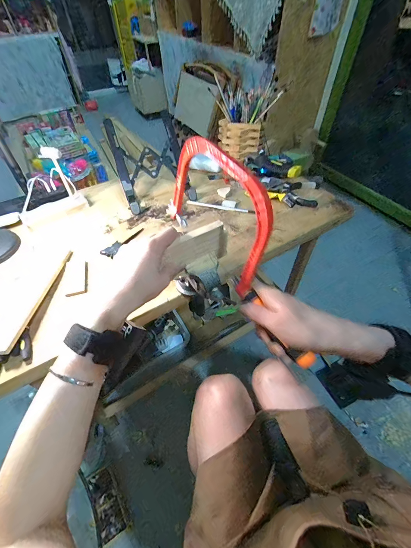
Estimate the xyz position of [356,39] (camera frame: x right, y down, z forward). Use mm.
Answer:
(699, -1082, 1175)

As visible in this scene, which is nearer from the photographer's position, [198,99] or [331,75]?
[331,75]

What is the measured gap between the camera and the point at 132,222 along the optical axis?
58.4 cm

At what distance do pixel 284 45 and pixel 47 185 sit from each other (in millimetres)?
1209

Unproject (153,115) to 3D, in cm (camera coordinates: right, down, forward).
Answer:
(-49.8, -150.8, 242.6)

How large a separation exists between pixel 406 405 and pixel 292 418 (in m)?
0.18

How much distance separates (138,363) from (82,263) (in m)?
0.55

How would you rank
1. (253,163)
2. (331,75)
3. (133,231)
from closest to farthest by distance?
1. (133,231)
2. (253,163)
3. (331,75)

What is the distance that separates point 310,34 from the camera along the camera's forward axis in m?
1.10

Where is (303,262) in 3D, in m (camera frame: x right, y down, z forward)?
(0.296, -0.034, 0.766)

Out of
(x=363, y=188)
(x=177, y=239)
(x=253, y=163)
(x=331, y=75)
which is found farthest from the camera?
(x=363, y=188)

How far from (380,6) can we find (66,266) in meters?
1.54

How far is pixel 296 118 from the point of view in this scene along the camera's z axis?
4.611 feet

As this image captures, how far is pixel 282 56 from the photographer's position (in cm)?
117.0

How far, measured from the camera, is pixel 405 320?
724 mm

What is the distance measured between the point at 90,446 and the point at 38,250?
2.038 feet

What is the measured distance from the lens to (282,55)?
1.17 m

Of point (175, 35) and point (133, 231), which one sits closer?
point (133, 231)

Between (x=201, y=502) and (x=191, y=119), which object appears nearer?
(x=201, y=502)

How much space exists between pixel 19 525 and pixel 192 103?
6.845ft

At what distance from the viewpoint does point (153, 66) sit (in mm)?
2113

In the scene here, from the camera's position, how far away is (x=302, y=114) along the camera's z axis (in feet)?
4.59

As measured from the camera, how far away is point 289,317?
274 mm
